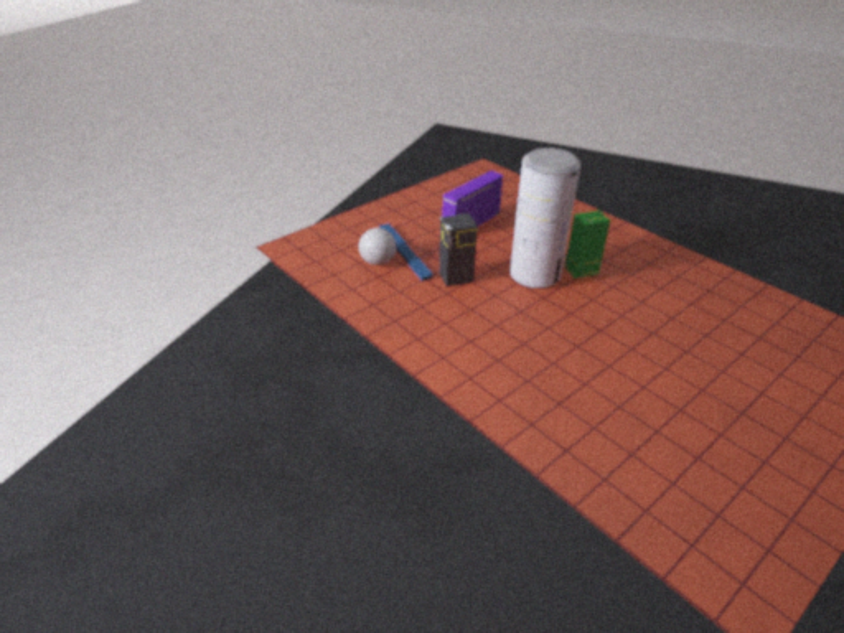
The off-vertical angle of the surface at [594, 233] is 0 deg.
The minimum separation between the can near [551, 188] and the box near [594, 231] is 1.1 centimeters.
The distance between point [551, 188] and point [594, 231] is 8.5 centimeters.
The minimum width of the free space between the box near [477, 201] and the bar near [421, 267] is 5.0 centimeters.
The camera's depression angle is 38 deg.
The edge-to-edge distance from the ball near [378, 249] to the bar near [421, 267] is 1.1 centimeters.
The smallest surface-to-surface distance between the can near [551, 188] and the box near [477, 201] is 8.4 centimeters.
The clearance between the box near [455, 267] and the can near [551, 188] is 4.1 centimeters.
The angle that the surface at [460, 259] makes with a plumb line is 0 deg.
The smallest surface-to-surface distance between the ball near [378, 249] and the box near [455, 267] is 5.0 centimeters.
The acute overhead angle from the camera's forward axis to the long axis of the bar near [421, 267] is 25 deg.
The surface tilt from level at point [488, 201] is 90 deg.
